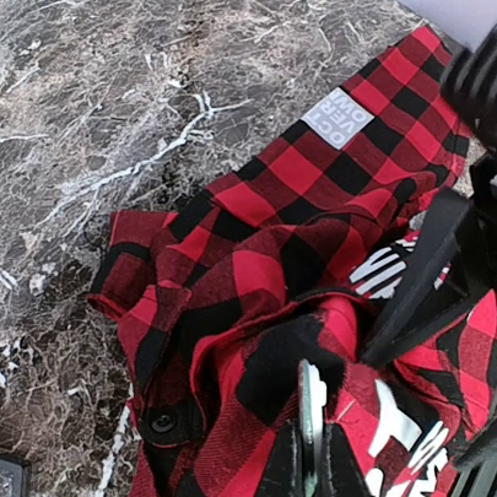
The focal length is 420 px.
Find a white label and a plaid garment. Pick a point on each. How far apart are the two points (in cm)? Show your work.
White label: pixel (338, 119), depth ≈ 41.5 cm
Plaid garment: pixel (239, 286), depth ≈ 21.1 cm
Difference in the image plane ≈ 15.5 cm
Depth difference = 41.5 − 21.1 = 20.4 cm
Total distance = √(difference in the image plane² + depth difference²) = √(15.5² + 20.4²) = 25.6 cm
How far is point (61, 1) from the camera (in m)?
0.389
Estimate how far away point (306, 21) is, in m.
0.481
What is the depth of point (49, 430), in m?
0.227
